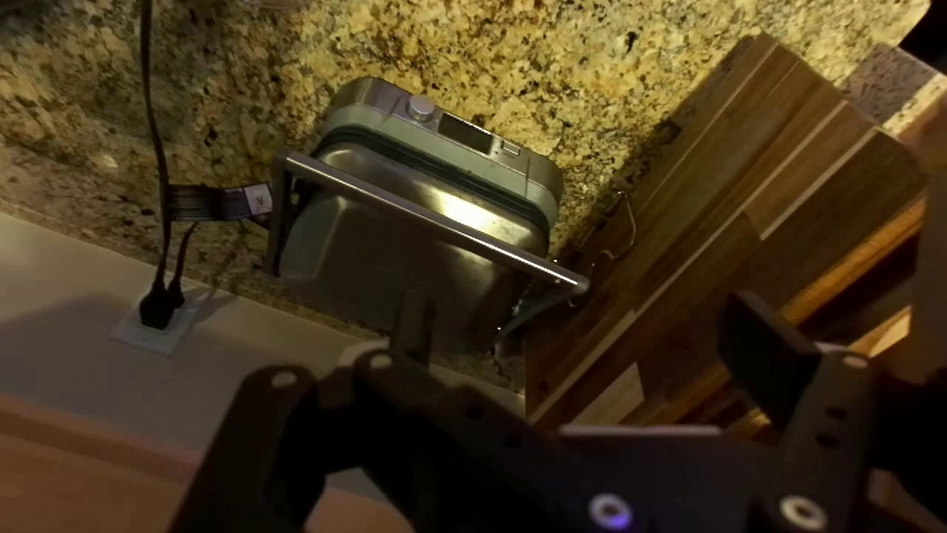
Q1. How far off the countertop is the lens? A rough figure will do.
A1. 0.63 metres

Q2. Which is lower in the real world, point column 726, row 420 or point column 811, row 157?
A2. Point column 811, row 157

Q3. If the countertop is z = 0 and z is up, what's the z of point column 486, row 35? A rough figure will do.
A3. 0.00 metres

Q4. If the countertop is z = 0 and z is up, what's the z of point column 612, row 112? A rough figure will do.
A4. 0.00 metres

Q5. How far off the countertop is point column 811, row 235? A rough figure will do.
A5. 0.29 metres

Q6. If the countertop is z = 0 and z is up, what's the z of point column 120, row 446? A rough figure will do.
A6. 0.49 metres

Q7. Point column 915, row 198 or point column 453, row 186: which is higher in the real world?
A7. Point column 915, row 198

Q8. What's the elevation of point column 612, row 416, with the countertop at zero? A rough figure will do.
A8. 0.30 metres

